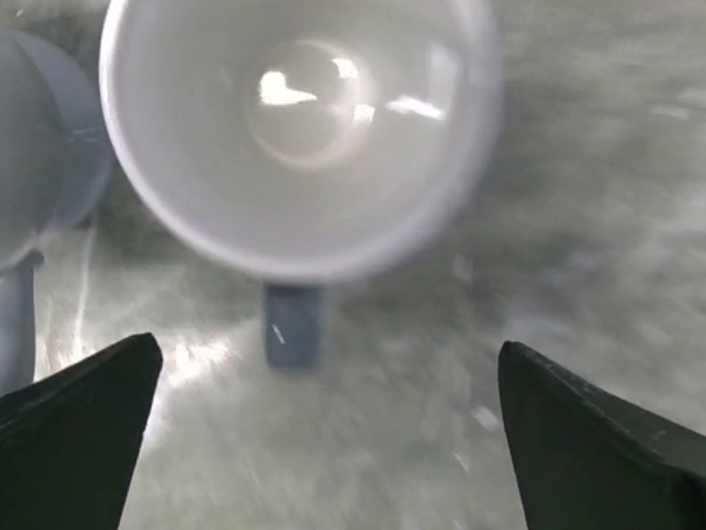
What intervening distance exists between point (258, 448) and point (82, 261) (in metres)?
0.089

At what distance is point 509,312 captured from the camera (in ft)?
0.681

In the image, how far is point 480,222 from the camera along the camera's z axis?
201 millimetres

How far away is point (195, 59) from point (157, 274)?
94 millimetres

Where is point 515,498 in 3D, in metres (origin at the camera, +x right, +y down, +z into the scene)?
(0.062, 0.089, 0.223)

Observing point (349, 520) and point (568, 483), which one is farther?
point (349, 520)

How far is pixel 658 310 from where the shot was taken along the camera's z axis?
0.210 meters

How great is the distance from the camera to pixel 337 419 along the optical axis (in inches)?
8.38

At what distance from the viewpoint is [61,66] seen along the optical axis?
0.185 metres

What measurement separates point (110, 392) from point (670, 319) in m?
0.187

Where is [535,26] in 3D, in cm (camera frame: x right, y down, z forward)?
(5.8, -7.5, 18.9)

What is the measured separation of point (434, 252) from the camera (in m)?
0.202

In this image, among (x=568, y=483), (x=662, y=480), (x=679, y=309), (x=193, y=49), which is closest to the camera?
(x=662, y=480)

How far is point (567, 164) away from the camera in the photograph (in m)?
0.198

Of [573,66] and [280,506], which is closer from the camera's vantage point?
[573,66]

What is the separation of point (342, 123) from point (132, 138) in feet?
0.300

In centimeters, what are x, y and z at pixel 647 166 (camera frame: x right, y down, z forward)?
(9.9, -3.3, 19.9)

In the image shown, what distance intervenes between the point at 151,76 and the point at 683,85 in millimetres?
170

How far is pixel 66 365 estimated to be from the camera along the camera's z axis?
0.204 meters

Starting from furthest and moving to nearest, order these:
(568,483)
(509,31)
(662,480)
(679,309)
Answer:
(679,309) → (509,31) → (568,483) → (662,480)

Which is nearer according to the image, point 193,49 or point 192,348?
point 193,49

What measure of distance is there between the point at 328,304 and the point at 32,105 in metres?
0.109

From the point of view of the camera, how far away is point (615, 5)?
0.620 ft
